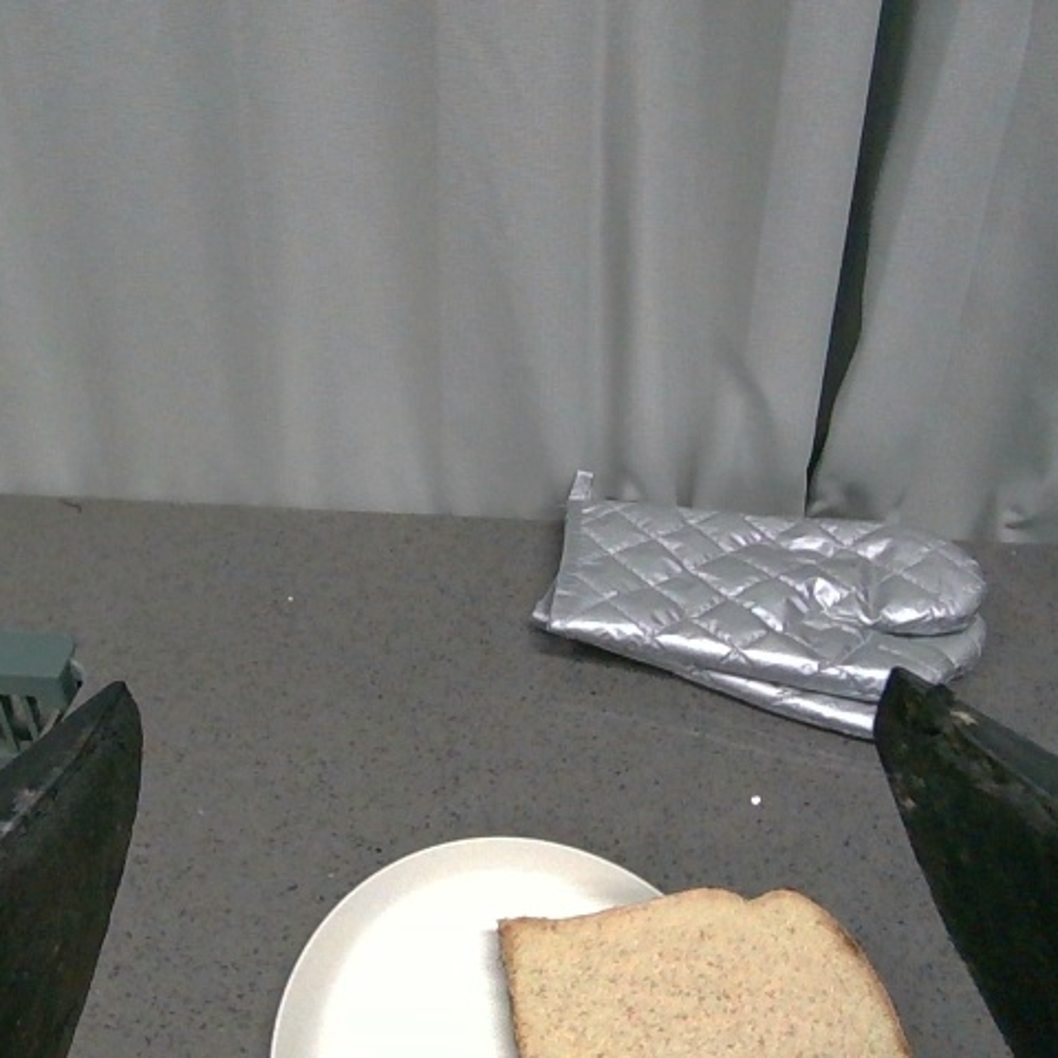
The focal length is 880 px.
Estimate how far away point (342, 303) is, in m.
0.583
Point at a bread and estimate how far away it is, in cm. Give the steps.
Position in the image: (704, 970)
Opposite edges: (505, 973), (873, 973)
Span in pixels = 873 - 505 = 368 px
True span: about 13.8 cm
Distance = focal length * true span / span in pixels = 880 * 13.8 / 368 = 33.0 cm
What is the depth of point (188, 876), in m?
0.398
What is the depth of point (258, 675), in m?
0.510
